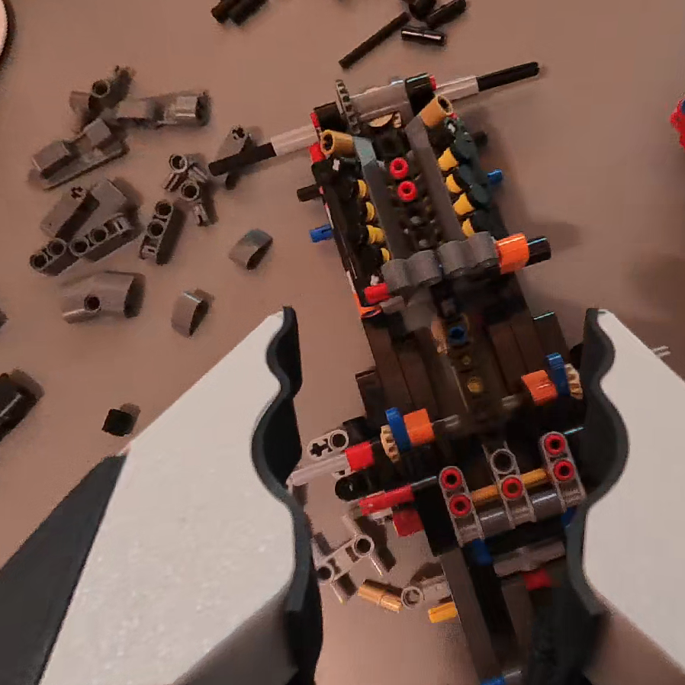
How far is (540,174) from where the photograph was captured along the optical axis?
22.1 centimetres

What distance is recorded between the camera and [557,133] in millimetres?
222

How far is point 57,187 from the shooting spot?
26.2 centimetres

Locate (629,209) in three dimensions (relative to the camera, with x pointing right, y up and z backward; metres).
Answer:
(0.106, 0.048, -0.211)

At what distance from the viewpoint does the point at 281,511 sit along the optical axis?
82mm

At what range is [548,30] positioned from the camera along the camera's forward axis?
0.230 metres

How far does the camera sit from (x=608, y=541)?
7.0 centimetres

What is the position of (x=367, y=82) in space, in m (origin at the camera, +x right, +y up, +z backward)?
(0.013, 0.098, -0.242)

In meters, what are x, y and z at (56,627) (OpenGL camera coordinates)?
(-0.030, -0.031, -0.071)

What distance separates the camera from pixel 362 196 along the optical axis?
0.662ft

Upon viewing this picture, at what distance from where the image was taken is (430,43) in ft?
0.776

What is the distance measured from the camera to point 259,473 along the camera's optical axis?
91mm
